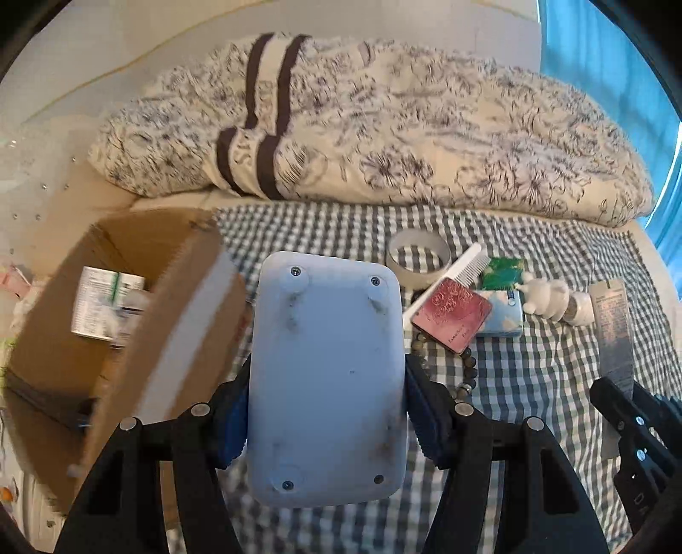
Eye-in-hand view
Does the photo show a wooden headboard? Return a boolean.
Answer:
False
Locate the open cardboard box with one point.
Answer:
[179, 298]
how far is the point at [200, 444] from the point at [439, 404] in real life
Tell me briefly.
Answer:
~7.8 cm
Give a pixel on the green packet, and its distance along the optical axis in cm.
Answer:
[500, 274], 27.9 cm
